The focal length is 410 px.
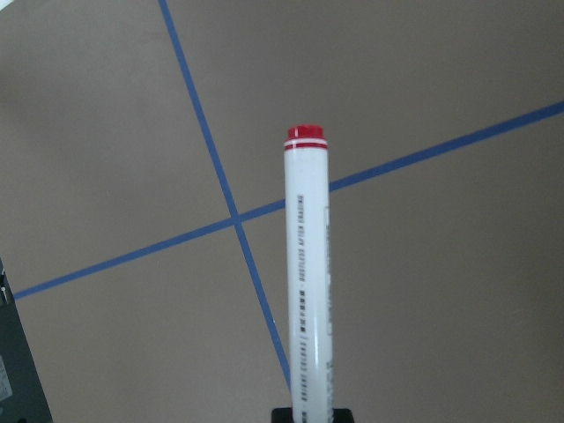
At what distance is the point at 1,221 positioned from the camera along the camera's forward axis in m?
0.616

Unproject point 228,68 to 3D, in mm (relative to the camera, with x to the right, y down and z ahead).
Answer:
(-62, -168, 474)

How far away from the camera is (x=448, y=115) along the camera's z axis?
40.3 centimetres

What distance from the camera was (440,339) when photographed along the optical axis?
0.423 meters

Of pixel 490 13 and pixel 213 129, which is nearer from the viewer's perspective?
pixel 490 13

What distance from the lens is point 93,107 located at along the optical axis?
541 mm

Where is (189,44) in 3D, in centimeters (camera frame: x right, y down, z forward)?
(-11.1, -20.2, 48.8)

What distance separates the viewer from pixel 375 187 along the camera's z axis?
1.415ft

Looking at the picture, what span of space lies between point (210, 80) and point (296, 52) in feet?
0.357

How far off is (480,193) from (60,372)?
616 millimetres

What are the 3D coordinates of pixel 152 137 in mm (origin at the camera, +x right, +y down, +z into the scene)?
(-163, -96, 515)

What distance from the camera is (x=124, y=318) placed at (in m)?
0.555

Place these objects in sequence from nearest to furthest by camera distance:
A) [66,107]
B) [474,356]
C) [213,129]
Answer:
[474,356] → [213,129] → [66,107]

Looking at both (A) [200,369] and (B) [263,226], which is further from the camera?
(A) [200,369]

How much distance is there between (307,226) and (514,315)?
0.360 m

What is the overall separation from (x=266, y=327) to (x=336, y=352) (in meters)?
0.086

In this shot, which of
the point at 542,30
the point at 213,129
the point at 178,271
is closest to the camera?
the point at 542,30

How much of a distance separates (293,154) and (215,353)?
1.443ft

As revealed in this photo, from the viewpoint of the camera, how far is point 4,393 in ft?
4.132

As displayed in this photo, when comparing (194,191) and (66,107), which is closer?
(194,191)

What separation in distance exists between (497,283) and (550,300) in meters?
0.048

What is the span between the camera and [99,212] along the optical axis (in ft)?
1.817

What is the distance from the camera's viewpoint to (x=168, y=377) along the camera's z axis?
1.773 feet
